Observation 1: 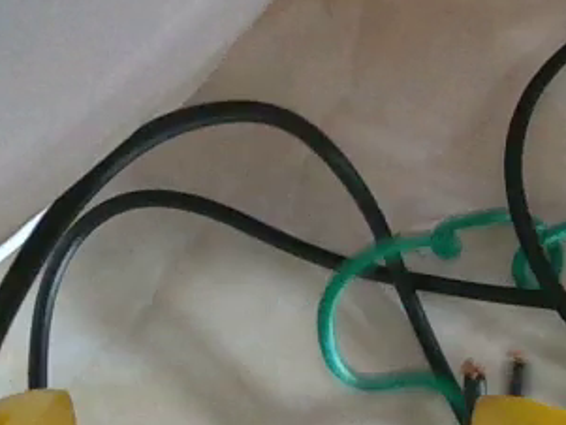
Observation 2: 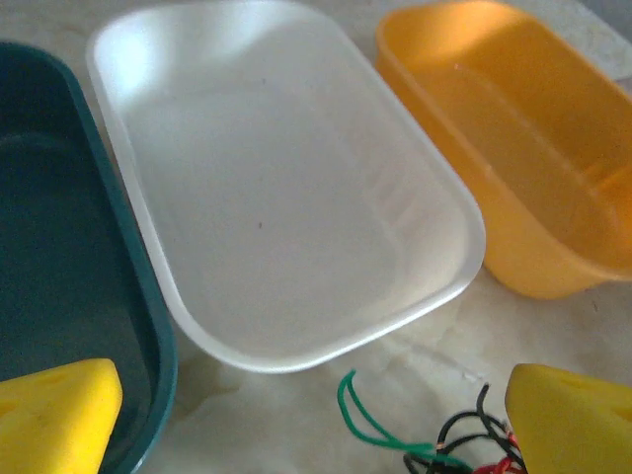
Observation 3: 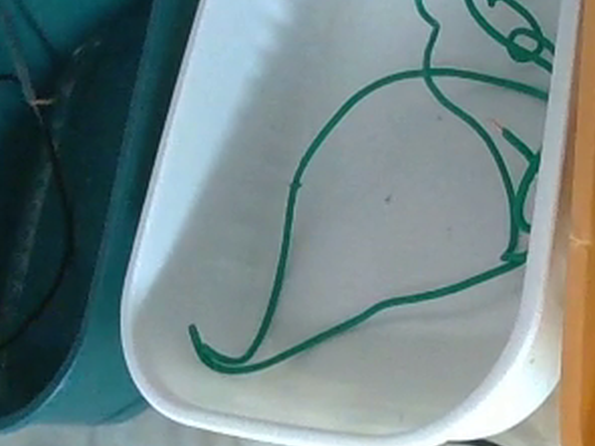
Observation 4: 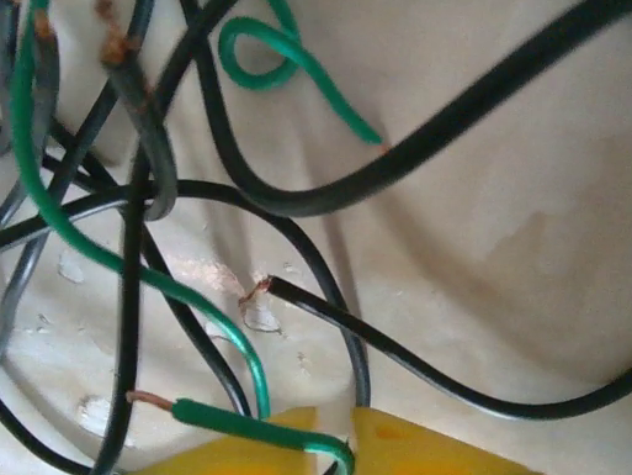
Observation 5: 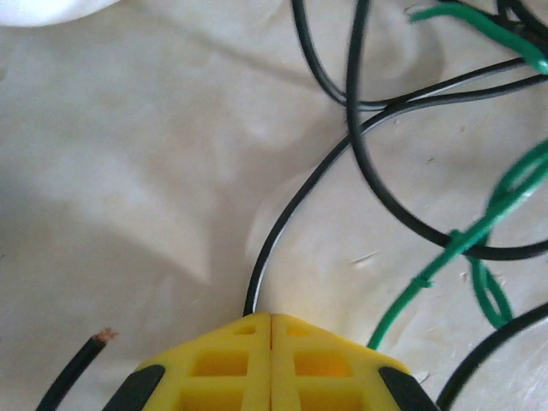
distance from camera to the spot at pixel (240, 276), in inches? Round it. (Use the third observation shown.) Roughly 13 inches.
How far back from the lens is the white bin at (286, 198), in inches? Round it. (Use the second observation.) Roughly 10 inches.
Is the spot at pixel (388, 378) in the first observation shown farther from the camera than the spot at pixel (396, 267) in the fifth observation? Yes.
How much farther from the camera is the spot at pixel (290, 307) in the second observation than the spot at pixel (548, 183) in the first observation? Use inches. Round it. 3 inches.
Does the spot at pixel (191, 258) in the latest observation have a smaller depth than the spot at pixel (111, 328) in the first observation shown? Yes.
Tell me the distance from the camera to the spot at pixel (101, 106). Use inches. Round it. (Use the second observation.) Roughly 8 inches.
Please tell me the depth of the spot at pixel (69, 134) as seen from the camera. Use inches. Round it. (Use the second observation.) Roughly 10 inches.
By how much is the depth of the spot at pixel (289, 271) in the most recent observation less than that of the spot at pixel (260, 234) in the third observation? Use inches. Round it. 10 inches.
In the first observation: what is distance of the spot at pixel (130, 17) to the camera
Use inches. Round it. Roughly 6 inches.
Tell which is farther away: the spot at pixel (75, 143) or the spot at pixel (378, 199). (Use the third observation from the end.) The spot at pixel (75, 143).
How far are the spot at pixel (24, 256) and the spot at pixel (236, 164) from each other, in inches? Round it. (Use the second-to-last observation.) Roughly 3 inches.
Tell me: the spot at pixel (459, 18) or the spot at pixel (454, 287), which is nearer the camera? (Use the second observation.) The spot at pixel (454, 287).
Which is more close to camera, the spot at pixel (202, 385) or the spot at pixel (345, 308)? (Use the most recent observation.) The spot at pixel (202, 385).
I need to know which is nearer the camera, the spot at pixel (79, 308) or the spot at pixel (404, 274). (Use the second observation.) The spot at pixel (79, 308).
